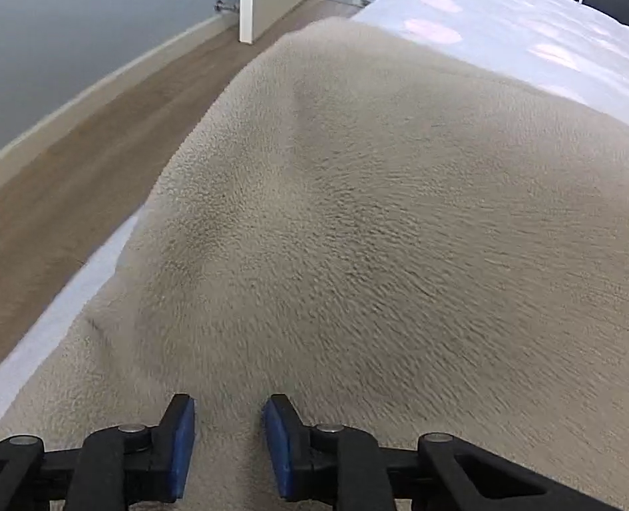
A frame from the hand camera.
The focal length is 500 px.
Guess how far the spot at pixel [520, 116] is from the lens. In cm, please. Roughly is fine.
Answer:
21 centimetres
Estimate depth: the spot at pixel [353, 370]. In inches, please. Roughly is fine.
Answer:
6 inches
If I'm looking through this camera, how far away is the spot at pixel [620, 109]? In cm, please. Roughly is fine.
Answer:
51 centimetres
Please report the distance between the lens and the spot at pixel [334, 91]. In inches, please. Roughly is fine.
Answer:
8 inches
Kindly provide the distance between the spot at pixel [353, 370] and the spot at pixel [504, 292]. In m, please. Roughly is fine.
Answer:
0.06 metres
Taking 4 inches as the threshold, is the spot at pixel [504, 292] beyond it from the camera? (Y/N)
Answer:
Y
